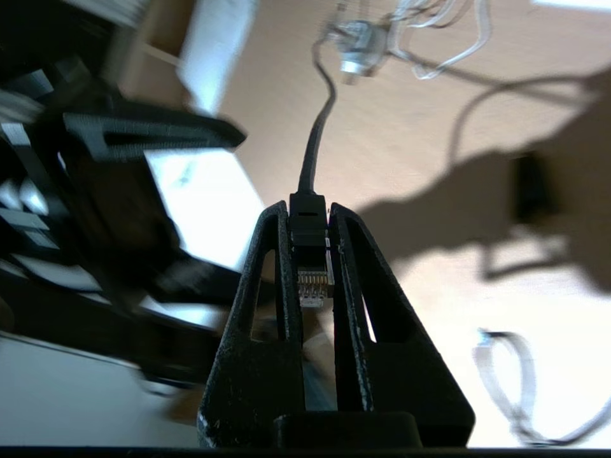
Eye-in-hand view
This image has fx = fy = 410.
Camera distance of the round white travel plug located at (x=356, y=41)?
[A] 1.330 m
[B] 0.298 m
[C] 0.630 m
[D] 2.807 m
[C]
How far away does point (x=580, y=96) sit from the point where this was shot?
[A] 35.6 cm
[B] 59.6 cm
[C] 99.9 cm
[A]
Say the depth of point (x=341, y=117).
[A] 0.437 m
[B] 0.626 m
[B]
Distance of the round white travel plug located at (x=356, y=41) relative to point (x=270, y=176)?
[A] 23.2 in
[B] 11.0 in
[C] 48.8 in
[B]
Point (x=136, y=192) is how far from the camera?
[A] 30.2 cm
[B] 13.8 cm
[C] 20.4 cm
[C]
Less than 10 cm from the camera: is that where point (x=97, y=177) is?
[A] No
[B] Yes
[A]
